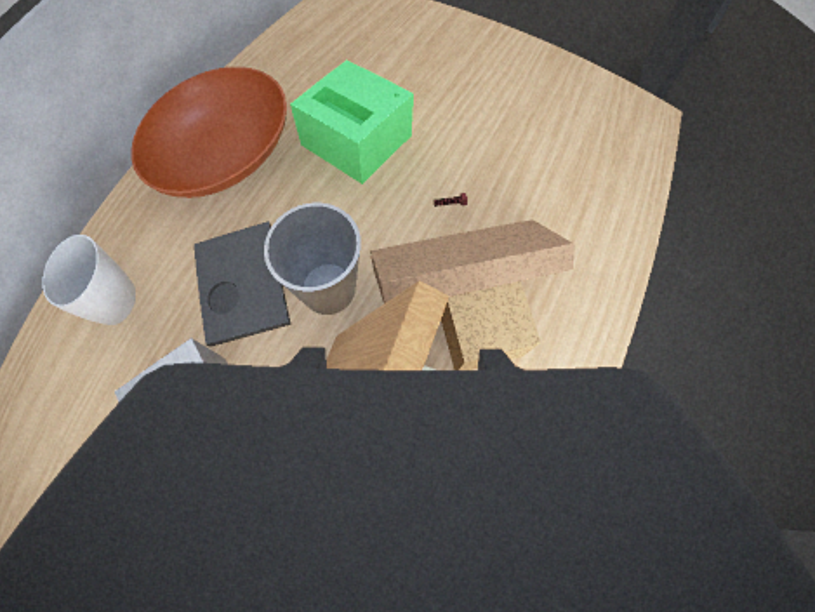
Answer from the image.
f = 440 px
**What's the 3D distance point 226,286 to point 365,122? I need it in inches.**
8

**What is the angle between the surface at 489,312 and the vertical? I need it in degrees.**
90

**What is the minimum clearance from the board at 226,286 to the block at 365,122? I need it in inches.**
4

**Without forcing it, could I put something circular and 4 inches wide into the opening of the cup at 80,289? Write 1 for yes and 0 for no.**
0

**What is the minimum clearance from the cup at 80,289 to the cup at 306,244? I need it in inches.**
6

